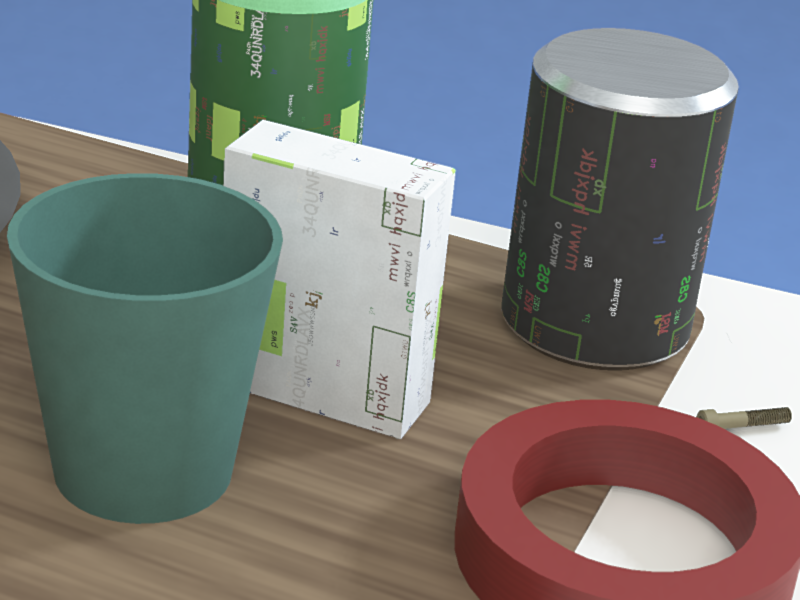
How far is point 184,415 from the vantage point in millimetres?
521

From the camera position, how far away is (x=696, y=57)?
631 millimetres

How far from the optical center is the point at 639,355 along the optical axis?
0.642 m

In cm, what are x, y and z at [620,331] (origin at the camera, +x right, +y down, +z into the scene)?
(8.1, 1.2, 63.5)

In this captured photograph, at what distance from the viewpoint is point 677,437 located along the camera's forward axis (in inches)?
22.38

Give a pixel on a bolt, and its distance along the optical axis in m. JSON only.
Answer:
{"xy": [746, 417], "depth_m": 0.619}

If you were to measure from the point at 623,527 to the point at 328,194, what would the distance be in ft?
0.476

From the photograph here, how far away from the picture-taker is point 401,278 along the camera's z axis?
56.7 centimetres

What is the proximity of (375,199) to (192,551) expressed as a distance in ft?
0.411

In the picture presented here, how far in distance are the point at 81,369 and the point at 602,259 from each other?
20.3cm

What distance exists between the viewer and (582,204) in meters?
0.614

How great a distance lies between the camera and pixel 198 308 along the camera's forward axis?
498 millimetres

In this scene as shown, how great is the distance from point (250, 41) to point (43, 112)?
1736mm

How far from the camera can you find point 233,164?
22.57 inches

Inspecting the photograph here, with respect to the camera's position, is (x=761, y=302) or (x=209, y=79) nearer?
(x=209, y=79)

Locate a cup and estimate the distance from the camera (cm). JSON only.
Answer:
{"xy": [143, 358], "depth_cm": 50.3}

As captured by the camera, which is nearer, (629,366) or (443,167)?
(443,167)

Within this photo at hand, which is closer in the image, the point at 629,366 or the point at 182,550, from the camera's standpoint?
the point at 182,550

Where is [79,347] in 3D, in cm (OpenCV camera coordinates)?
(-9.3, 1.4, 50.4)
